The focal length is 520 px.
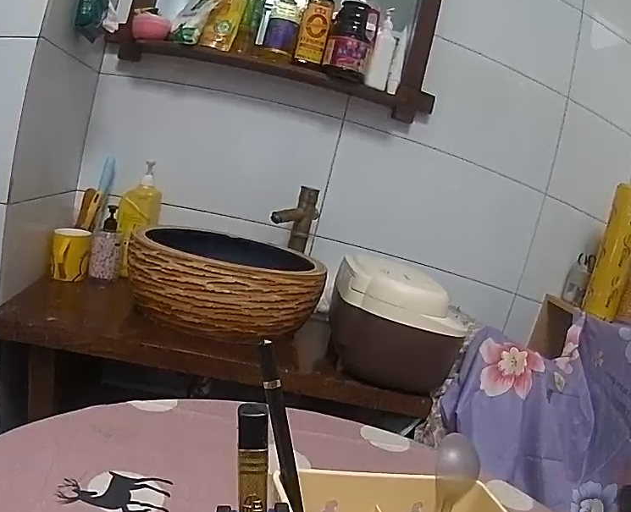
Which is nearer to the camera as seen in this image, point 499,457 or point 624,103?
point 499,457

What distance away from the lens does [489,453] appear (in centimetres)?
84.3

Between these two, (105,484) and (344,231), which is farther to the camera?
(344,231)

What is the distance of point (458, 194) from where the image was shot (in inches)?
52.12

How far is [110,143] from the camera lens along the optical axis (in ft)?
3.837

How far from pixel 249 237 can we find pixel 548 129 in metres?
0.875

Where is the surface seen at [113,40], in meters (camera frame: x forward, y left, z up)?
(1.086, 0.441, 0.533)

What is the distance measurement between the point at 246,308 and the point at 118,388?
0.358 meters

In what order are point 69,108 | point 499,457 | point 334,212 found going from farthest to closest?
point 334,212, point 69,108, point 499,457

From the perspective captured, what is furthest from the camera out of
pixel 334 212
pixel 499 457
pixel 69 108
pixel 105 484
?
pixel 334 212

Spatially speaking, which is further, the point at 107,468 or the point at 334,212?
the point at 334,212

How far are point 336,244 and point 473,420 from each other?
0.580 meters

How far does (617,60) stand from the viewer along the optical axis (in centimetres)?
132.2

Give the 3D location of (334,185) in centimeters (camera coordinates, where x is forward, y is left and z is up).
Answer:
(127.3, -4.7, 17.4)

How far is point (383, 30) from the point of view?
1.148m

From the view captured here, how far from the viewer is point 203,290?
83.4 cm

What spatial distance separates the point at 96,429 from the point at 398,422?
0.573 meters

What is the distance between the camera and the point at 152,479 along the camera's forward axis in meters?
0.447

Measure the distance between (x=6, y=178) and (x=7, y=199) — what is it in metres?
0.036

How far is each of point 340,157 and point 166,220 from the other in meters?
0.443

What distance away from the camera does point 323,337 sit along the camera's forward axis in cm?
105.4

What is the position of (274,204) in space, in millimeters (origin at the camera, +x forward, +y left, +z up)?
(1257, 95, 126)

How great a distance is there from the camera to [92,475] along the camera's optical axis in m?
0.424
